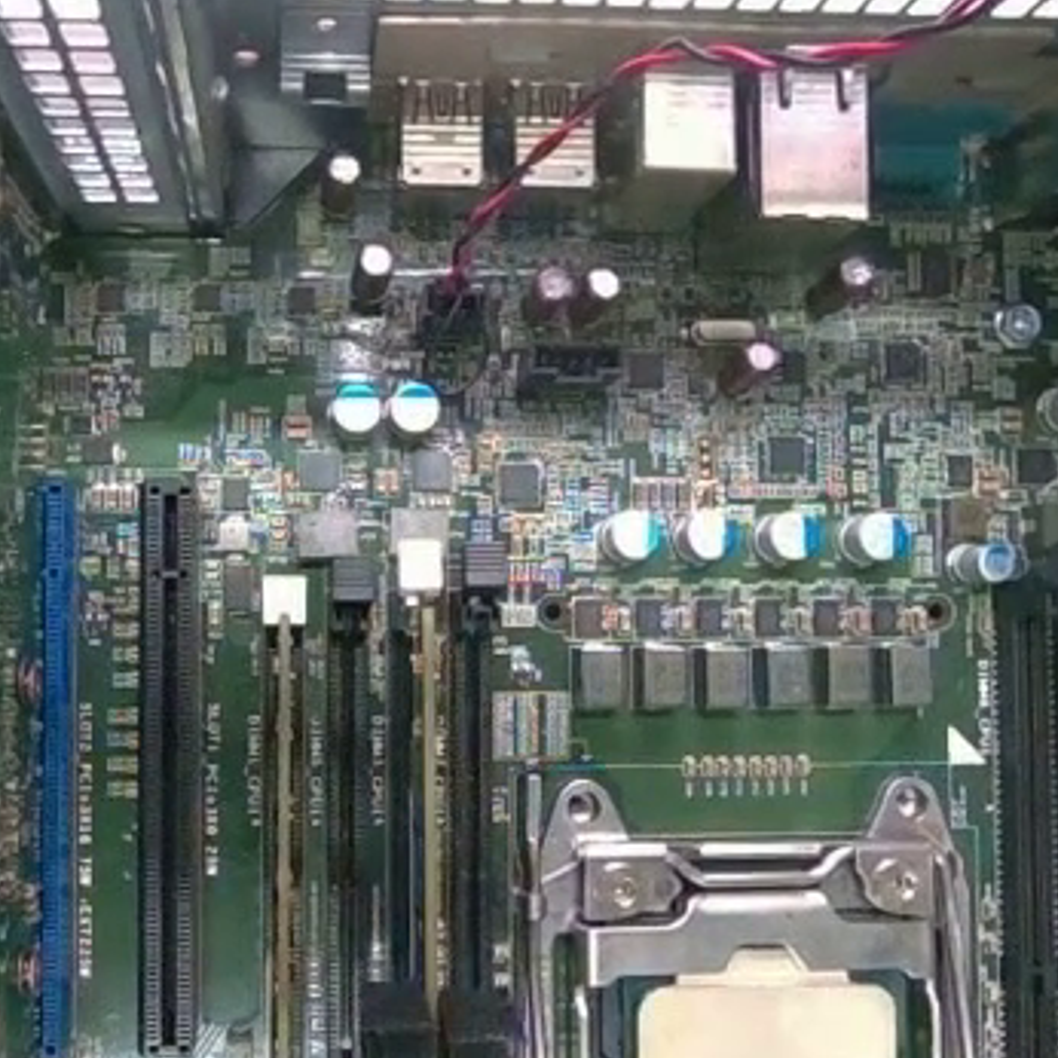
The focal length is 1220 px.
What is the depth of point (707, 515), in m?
0.198
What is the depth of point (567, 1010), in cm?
19.7
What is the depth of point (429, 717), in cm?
19.9
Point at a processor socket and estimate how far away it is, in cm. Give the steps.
Pixel: (759, 986)
Endpoints: (637, 1054), (897, 1054)
Apparent span = 897 - 637 = 260 px
True span ~ 4.3 cm
Depth = focal length * true span / apparent span = 1220 * 4.3 / 260 = 20.2 cm
